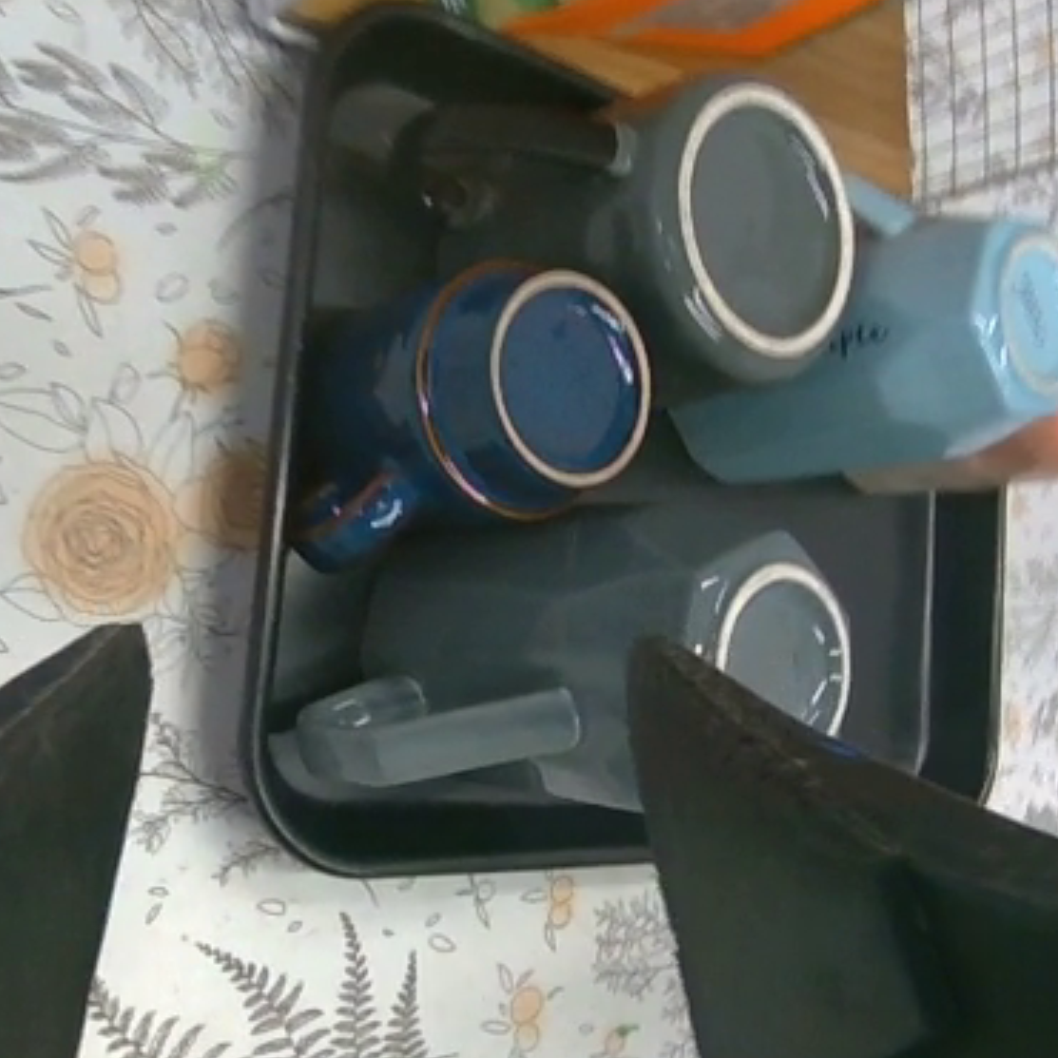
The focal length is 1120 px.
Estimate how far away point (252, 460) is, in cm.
30.4
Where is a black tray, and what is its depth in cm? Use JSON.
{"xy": [908, 563], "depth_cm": 46.8}
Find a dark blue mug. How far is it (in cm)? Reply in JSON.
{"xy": [489, 394], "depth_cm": 24.8}
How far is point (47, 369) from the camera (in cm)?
27.4
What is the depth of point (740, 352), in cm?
28.4
